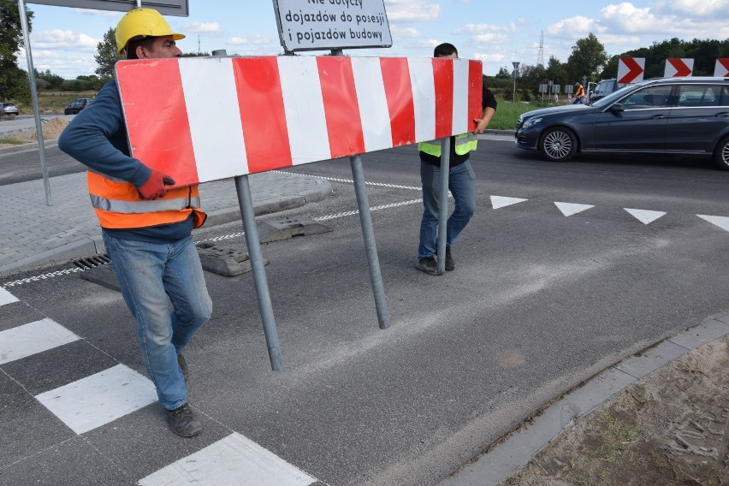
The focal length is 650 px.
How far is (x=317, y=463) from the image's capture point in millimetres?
3117

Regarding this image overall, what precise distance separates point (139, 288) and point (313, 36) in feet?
5.66

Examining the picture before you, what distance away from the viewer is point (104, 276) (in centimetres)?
592

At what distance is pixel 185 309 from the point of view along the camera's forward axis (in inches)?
135

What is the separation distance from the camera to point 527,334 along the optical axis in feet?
15.1

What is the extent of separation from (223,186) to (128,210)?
7630mm

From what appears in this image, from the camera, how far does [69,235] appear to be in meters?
7.27

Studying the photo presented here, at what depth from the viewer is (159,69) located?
9.41 ft

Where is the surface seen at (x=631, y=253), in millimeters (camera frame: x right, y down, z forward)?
(2696, 108, 6590)

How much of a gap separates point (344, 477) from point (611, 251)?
4590mm

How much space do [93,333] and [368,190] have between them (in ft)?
20.7

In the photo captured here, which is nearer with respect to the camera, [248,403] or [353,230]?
[248,403]

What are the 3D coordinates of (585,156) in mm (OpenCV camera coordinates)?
(4655, -1828, 13758)

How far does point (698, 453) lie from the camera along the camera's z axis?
315 centimetres

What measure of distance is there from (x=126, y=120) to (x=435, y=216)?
344 cm

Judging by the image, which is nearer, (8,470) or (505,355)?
(8,470)

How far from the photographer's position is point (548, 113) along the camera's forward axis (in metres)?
13.2

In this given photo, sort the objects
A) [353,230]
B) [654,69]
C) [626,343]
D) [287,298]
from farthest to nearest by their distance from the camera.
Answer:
[654,69]
[353,230]
[287,298]
[626,343]

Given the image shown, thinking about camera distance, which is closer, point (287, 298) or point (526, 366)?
point (526, 366)

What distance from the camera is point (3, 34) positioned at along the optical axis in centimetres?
5425

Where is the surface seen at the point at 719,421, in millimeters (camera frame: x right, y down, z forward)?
(1854, 933, 3418)

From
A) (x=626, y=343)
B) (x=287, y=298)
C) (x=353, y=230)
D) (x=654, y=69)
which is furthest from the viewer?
(x=654, y=69)

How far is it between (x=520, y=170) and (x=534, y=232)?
15.7ft
